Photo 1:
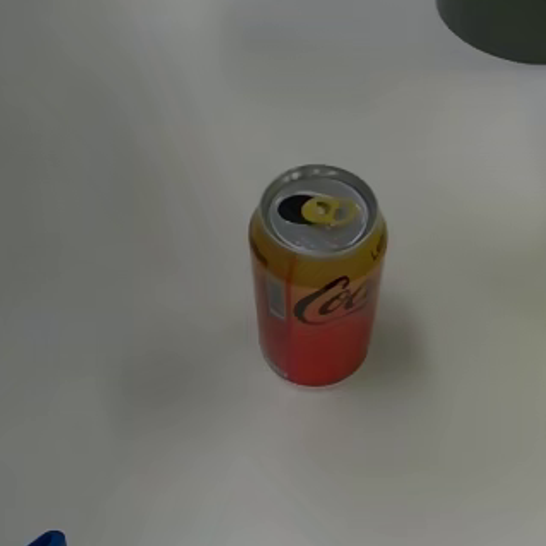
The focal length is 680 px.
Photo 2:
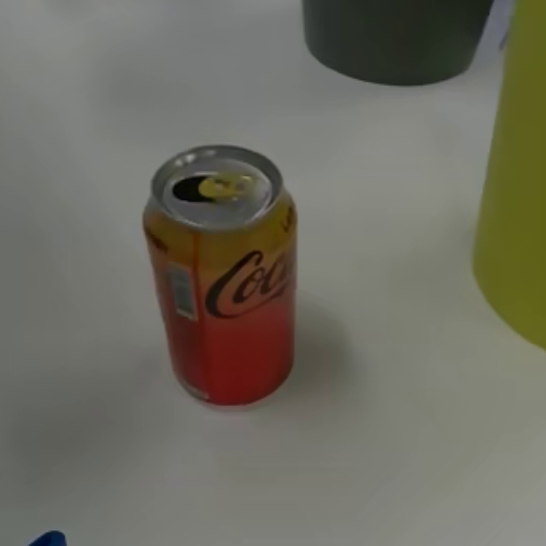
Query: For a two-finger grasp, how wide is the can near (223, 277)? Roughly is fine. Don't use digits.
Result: Sixty-one millimetres
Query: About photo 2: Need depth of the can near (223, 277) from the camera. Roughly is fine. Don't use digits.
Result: Two hundred seventy-six millimetres
